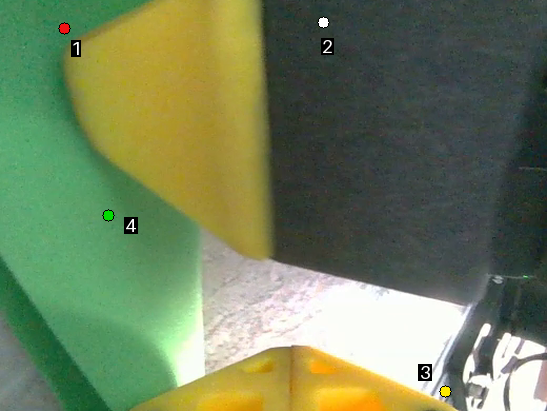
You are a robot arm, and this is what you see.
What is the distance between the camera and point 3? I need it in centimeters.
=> 26.4 centimeters
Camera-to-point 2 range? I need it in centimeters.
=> 4.1 centimeters
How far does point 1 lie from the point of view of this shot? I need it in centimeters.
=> 7.0 centimeters
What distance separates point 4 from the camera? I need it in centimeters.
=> 8.1 centimeters
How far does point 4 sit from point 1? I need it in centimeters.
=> 3.4 centimeters
